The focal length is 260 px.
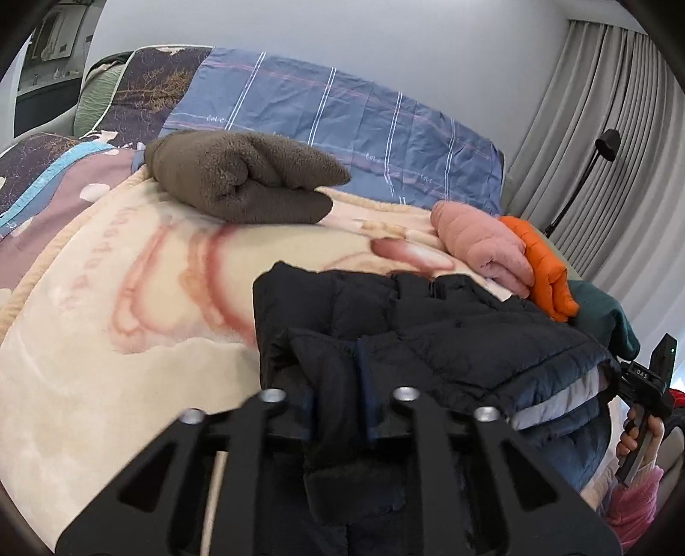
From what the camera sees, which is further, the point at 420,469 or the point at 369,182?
the point at 369,182

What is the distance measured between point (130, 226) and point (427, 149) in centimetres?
108.8

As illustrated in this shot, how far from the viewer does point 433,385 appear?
0.133m

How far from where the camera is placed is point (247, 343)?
200 millimetres

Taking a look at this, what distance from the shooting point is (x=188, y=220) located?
0.299 metres

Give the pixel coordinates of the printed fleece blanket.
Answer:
(107, 325)

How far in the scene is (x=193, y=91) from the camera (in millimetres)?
675

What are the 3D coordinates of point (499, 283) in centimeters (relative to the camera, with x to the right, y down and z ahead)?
(33.3, 1.1, 47.8)

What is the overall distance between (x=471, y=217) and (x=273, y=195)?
0.426 m

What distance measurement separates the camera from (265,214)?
1.111 feet

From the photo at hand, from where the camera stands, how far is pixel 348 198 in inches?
26.48

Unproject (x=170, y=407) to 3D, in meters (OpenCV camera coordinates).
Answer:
(-0.107, 0.081, 0.126)

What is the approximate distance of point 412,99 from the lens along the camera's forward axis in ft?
3.096

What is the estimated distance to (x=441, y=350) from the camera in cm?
15.4

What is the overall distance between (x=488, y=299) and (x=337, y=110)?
0.926 meters

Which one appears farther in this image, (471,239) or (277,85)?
(277,85)

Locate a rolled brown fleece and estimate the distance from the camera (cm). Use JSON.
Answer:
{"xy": [245, 179], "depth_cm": 30.8}

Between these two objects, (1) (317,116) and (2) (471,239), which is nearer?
(2) (471,239)

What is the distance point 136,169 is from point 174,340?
46.6 centimetres
